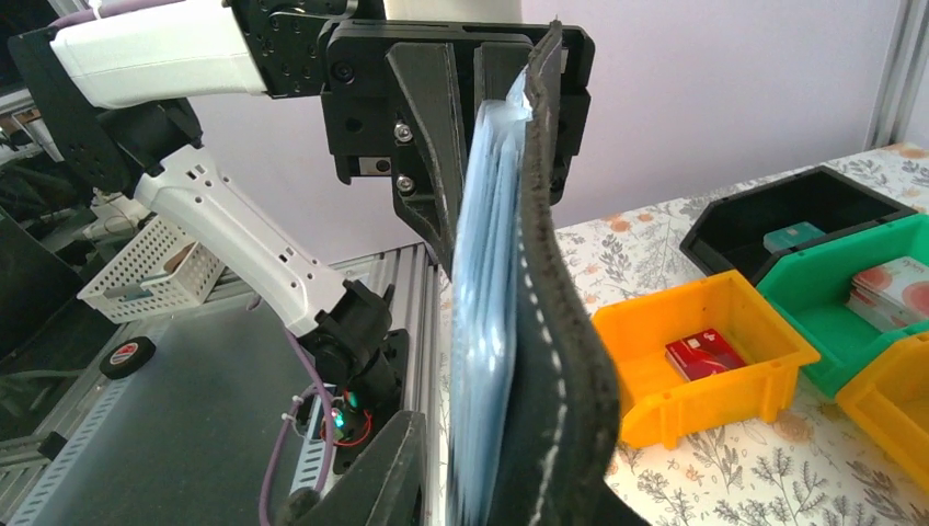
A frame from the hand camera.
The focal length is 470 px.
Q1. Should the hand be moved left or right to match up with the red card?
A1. right

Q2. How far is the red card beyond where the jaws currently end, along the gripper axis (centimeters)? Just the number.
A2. 31.6

